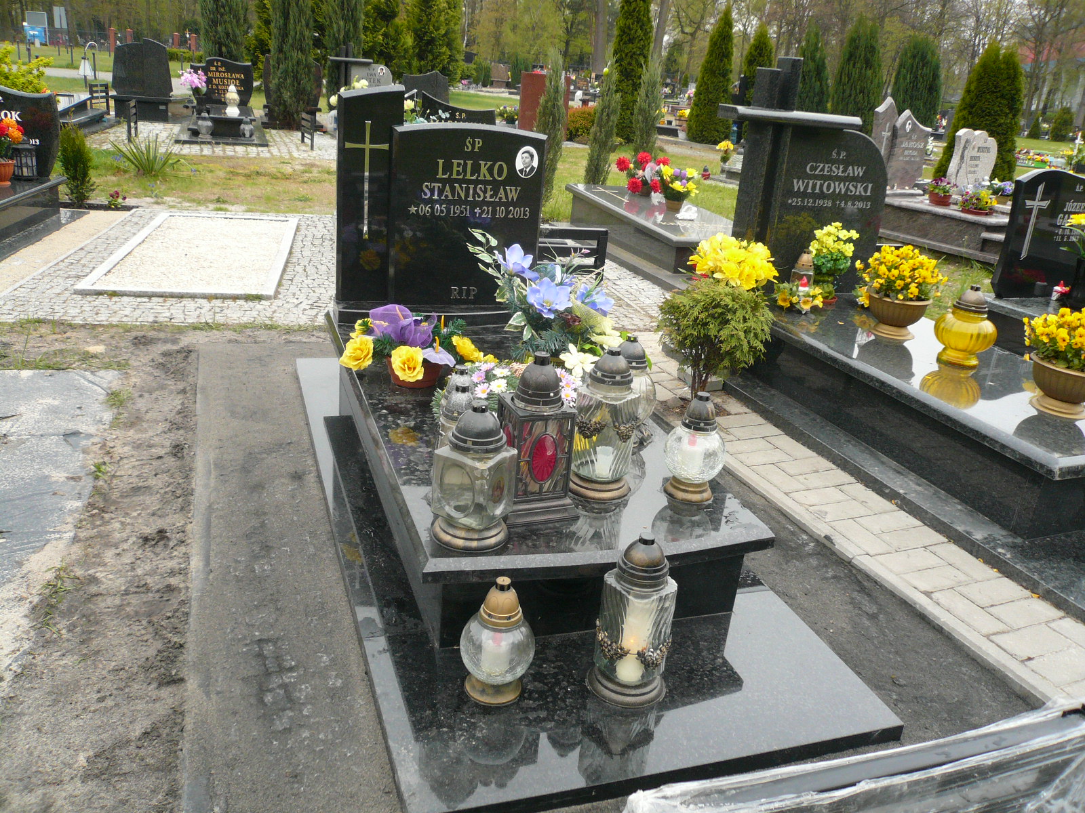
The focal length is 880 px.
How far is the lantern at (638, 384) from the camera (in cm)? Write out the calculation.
Opposite edges: (628, 336), (650, 414)
Actual span ≈ 22.4 cm
Span in pixels = √((650 − 628)² + (414 − 336)²) = 81 px
Depth = focal length × actual span ÷ span in pixels = 880 × 22.4 ÷ 81 = 243.4 cm
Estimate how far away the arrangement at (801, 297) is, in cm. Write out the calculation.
Opposite edges: (774, 292), (823, 300)
Actual span ≈ 21.9 cm
Span in pixels = √((823 − 774)² + (300 − 292)²) = 50 px
Depth = focal length × actual span ÷ span in pixels = 880 × 21.9 ÷ 50 = 385.4 cm
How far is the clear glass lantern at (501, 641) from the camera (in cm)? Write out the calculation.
Opposite edges: (498, 577), (513, 701)
Actual span ≈ 24.7 cm
Span in pixels = √((513 − 498)² + (701 − 577)²) = 125 px
Depth = focal length × actual span ÷ span in pixels = 880 × 24.7 ÷ 125 = 173.9 cm
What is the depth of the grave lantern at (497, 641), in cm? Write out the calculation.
Opposite edges: (497, 577), (514, 701)
Actual span ≈ 24.7 cm
Span in pixels = √((514 − 497)² + (701 − 577)²) = 125 px
Depth = focal length × actual span ÷ span in pixels = 880 × 24.7 ÷ 125 = 173.9 cm
